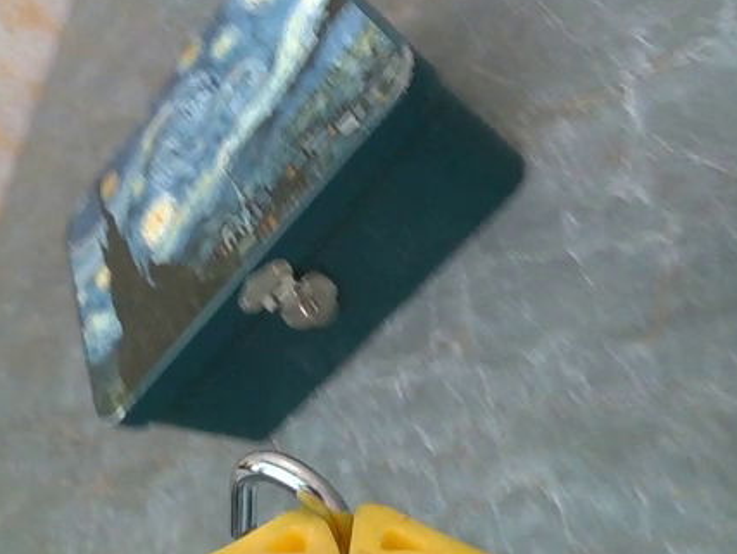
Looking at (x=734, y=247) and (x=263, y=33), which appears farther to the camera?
(x=263, y=33)

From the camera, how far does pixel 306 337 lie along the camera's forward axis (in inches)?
9.96

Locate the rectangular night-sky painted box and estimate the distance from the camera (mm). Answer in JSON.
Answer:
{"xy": [230, 173], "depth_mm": 239}

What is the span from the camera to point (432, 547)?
0.078m

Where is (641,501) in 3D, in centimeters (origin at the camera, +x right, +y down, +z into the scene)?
(7.6, 6.3, 18.8)

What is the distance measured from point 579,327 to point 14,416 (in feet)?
1.366

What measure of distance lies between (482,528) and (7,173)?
66.5cm

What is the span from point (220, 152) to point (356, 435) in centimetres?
11.9

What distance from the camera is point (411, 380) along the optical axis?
25.3cm

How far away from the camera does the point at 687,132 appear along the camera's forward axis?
0.214m

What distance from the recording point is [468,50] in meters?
0.288

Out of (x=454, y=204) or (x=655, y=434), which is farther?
(x=454, y=204)

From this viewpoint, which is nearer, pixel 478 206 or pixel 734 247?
pixel 734 247

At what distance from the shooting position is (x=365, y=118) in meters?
0.200

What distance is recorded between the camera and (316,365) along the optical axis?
269 mm

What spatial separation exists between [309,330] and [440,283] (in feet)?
0.173

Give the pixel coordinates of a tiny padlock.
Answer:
(285, 482)

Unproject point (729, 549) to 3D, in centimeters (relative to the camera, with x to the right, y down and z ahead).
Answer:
(9.1, 6.9, 17.1)

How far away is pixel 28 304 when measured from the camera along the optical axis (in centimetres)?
51.6
